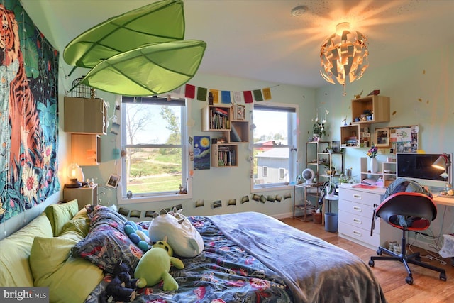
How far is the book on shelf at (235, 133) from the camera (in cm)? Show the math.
Edges: (233, 125), (234, 142)
Real span ~ 26.8 cm
Apparent span = sqrt((234 - 233)**2 + (142 - 125)**2) = 17 px
Focal length ~ 240 px
Distance from the camera = focal length * real span / apparent span = 240 * 26.8 / 17 = 378.4 cm
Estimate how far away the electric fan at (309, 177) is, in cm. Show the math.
Edges: (308, 168), (308, 184)
Real span ~ 29.1 cm
Apparent span = 184 - 168 = 16 px
Distance from the camera = focal length * real span / apparent span = 240 * 29.1 / 16 = 436.5 cm
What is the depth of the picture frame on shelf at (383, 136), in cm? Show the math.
Edges: (382, 127), (382, 147)
Real span ~ 28.0 cm
Apparent span = 147 - 127 = 20 px
Distance from the camera = focal length * real span / apparent span = 240 * 28.0 / 20 = 336.0 cm
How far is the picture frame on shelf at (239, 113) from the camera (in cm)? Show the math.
Edges: (239, 104), (239, 120)
Real span ~ 25.6 cm
Apparent span = 120 - 104 = 16 px
Distance from the camera = focal length * real span / apparent span = 240 * 25.6 / 16 = 384.0 cm
